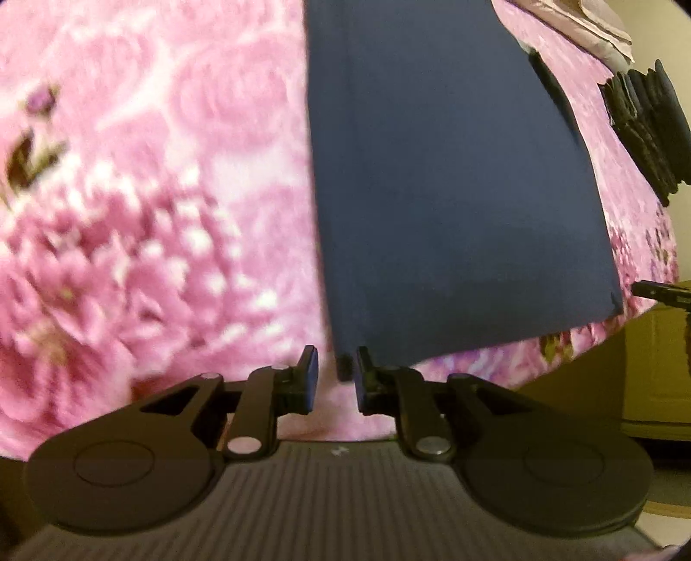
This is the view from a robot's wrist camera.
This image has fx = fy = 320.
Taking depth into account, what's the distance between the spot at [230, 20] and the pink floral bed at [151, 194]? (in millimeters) 193 millimetres
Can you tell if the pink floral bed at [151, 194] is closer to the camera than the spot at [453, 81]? yes
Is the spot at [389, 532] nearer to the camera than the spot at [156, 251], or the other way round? the spot at [389, 532]
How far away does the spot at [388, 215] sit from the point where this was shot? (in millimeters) 211 millimetres
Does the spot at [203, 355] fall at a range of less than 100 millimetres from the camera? no
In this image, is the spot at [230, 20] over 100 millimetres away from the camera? yes
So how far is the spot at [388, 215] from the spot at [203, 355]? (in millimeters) 149 millimetres
